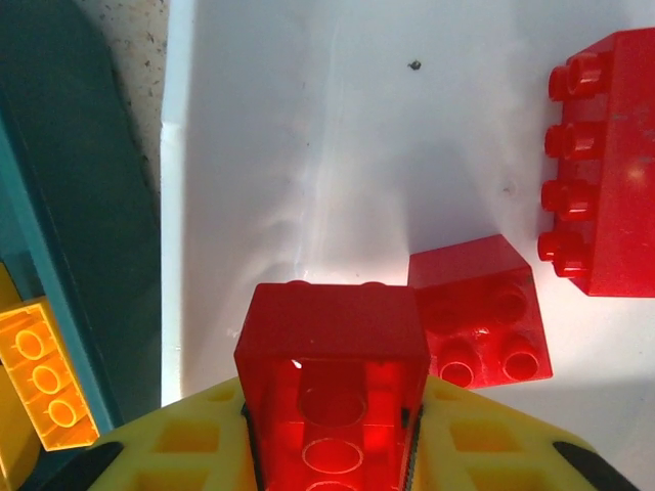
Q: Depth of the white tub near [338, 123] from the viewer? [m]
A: Looks like 0.136 meters.
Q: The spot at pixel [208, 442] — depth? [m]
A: The camera is 0.065 meters from the spot at pixel [208, 442].
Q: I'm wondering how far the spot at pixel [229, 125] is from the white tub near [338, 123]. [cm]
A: Roughly 5.0 centimeters.
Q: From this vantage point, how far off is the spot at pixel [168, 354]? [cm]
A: It's about 9.5 centimeters away.
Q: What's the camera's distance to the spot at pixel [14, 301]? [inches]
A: About 7.0 inches.
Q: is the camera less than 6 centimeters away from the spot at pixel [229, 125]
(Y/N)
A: N
